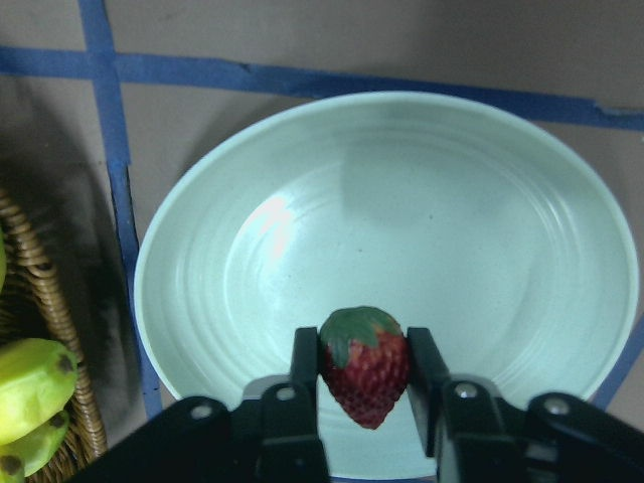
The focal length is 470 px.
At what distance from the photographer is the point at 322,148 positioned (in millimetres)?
161

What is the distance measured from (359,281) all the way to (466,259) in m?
0.04

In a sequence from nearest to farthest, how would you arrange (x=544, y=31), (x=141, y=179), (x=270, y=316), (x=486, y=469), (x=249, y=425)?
(x=486, y=469)
(x=249, y=425)
(x=544, y=31)
(x=141, y=179)
(x=270, y=316)

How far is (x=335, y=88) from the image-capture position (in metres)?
0.17

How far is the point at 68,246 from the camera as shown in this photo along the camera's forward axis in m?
0.20

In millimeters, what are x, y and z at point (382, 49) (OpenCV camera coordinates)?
(18, -64, 158)

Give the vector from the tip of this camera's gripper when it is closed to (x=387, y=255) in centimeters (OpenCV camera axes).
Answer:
(1.3, -3.2, 3.5)

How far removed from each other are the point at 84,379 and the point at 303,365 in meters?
0.12

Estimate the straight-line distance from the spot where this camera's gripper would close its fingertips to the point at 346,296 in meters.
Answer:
0.05

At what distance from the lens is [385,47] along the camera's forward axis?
0.518ft

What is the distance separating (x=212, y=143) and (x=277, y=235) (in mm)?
43

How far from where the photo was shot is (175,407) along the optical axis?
10.5cm

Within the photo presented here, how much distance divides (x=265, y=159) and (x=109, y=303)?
11.7 cm

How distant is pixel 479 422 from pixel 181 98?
0.466 ft

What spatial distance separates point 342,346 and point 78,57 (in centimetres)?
13.4

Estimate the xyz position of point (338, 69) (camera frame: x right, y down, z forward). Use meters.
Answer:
(0.003, -0.059, 0.162)

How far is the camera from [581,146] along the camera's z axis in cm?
17.4

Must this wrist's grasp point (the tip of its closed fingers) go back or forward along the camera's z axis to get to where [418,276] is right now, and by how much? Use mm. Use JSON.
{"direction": "forward", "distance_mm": 41}

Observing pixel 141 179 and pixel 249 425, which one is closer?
pixel 249 425

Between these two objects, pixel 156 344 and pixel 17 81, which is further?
pixel 156 344

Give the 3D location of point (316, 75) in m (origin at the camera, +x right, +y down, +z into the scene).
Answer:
(-0.005, -0.057, 0.164)

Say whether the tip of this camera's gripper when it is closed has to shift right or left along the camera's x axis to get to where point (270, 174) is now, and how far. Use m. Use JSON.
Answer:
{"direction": "left", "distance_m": 0.033}

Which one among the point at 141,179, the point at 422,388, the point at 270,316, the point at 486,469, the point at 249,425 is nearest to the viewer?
the point at 486,469

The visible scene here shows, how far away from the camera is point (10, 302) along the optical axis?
207 millimetres

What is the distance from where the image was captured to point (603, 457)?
8.9 centimetres

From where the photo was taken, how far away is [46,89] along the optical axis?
6.68 inches

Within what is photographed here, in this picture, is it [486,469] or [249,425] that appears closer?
[486,469]
